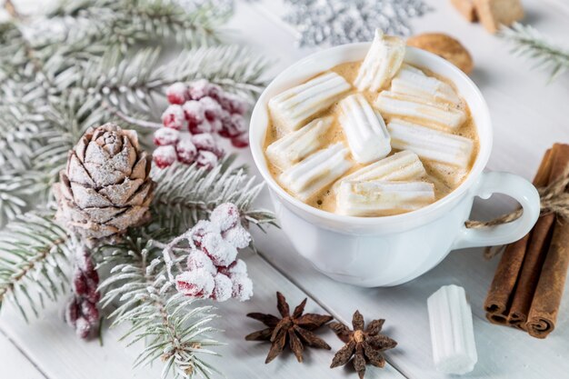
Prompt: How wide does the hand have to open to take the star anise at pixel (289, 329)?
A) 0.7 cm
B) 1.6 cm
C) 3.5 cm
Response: C

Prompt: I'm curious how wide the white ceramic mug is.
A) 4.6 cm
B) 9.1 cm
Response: B

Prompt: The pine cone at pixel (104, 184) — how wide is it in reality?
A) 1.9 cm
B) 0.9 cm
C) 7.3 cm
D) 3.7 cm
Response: D

